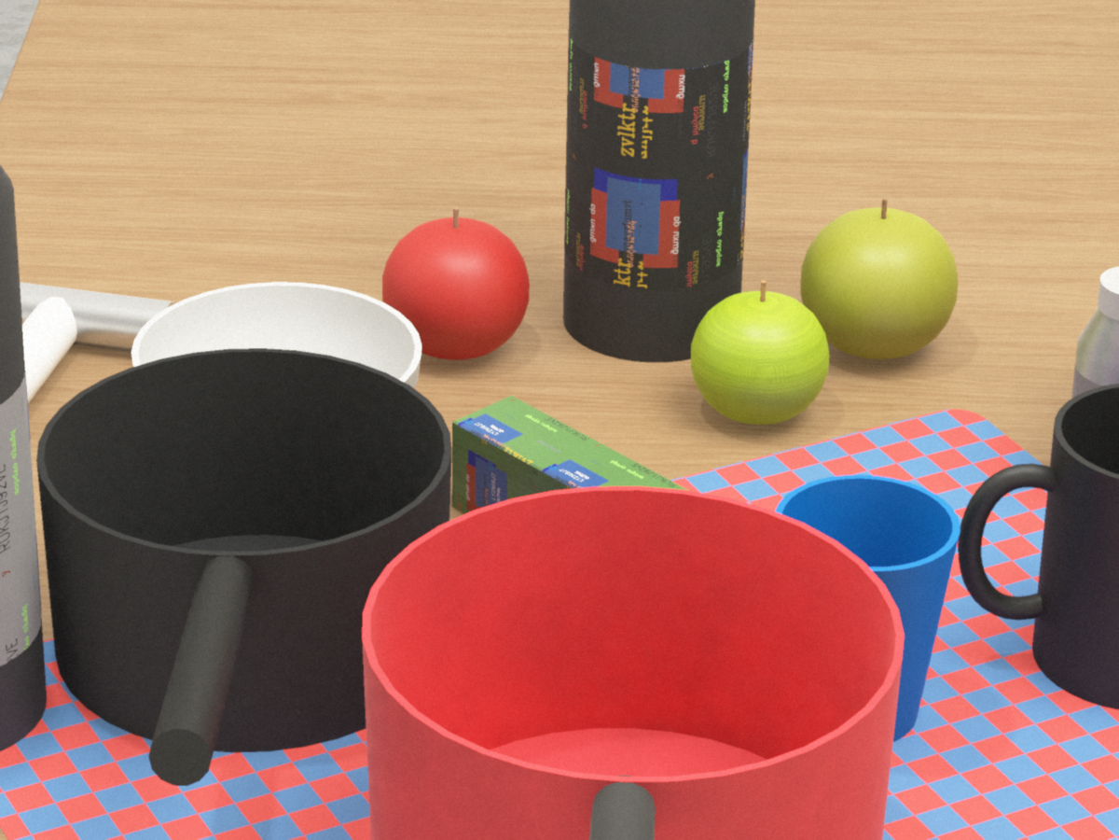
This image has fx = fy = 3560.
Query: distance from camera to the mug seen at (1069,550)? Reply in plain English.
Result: 1.46 meters from the camera.
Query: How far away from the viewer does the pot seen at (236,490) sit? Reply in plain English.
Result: It's 1.56 meters away.
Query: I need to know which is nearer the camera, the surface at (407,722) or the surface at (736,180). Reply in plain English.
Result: The surface at (407,722) is closest.
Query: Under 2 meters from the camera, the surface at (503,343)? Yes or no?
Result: yes
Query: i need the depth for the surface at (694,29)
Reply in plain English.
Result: 1.64 meters.
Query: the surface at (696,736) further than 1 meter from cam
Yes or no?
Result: yes
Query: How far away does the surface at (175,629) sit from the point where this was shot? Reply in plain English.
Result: That's 1.41 meters.
